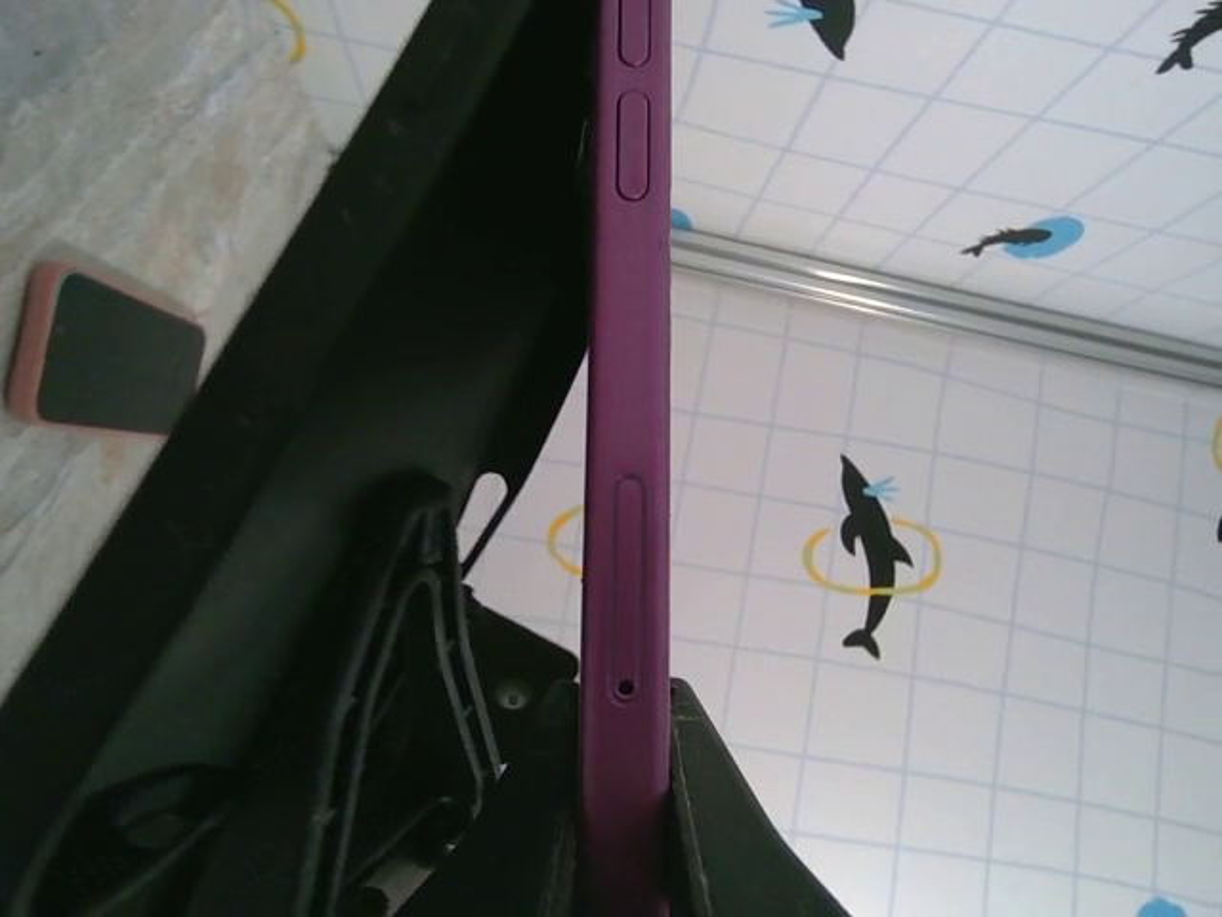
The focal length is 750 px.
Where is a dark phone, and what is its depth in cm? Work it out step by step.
Pixel: (107, 358)
Edges: (93, 428), (124, 279)
Span in pixels = sqrt((124 - 93)**2 + (428 - 279)**2) = 152 px
Actual span ~ 7.7 cm
Depth = focal length * actual span / span in pixels = 750 * 7.7 / 152 = 38.0 cm
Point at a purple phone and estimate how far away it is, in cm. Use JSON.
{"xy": [625, 593], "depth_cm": 7.0}
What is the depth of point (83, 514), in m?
0.396
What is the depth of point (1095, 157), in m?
0.521
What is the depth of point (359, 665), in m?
0.104
